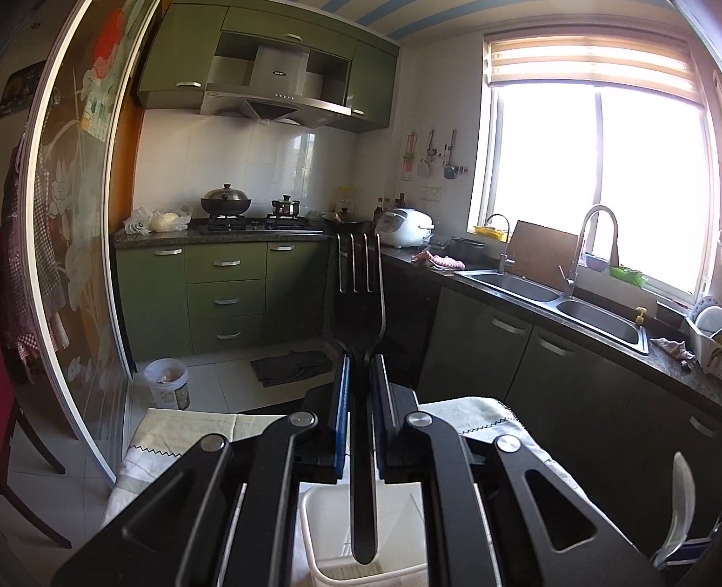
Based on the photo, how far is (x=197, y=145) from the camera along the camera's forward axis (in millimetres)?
1505

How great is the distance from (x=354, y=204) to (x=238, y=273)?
44.49 inches

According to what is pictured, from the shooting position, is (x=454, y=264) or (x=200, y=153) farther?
(x=200, y=153)

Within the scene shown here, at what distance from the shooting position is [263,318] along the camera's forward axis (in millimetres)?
1650

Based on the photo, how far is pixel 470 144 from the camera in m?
1.446

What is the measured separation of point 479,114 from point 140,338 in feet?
7.649

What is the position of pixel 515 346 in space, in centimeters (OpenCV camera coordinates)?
(49.2, 16.6, 80.6)

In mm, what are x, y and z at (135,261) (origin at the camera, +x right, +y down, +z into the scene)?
(-1133, -160, 1103)

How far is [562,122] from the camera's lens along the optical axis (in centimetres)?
104.0

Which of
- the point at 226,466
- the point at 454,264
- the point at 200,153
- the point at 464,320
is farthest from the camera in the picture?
the point at 200,153

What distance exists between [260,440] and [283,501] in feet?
0.075

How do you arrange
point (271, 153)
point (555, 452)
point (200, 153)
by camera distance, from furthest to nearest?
point (271, 153) → point (200, 153) → point (555, 452)

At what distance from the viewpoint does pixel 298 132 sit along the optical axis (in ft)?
6.193

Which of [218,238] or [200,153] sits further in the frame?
[200,153]

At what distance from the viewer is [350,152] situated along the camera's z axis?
219.1 centimetres

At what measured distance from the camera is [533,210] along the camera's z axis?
1300 millimetres

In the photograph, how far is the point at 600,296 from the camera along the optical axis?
3.092 ft

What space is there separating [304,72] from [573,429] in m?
2.287

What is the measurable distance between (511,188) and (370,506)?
1709mm

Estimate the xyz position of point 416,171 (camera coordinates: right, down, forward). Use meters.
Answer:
(0.379, -0.829, 1.802)

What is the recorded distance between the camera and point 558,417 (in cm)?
66.6

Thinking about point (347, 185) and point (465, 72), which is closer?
point (465, 72)

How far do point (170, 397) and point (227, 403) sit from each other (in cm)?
31.2
